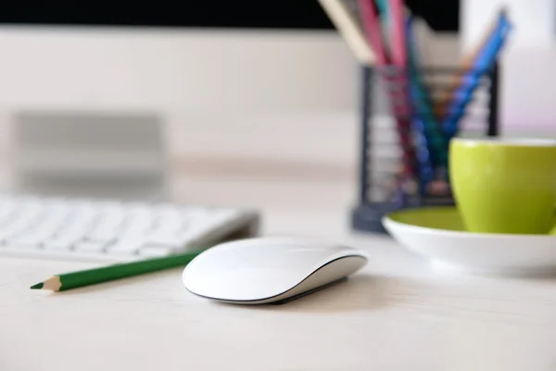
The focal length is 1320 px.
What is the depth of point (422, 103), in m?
0.915
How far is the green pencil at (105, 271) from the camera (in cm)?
74.8
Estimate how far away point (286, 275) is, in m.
0.707
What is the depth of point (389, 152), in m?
0.926
